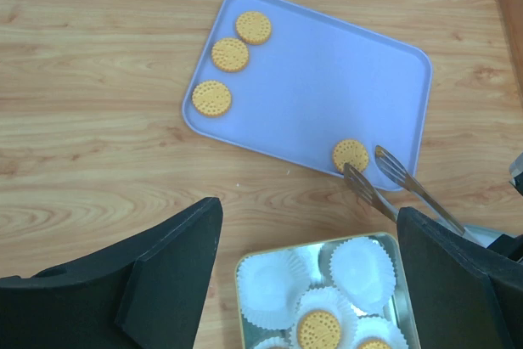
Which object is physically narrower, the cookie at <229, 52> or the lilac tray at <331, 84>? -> the cookie
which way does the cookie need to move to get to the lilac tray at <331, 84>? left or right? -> right
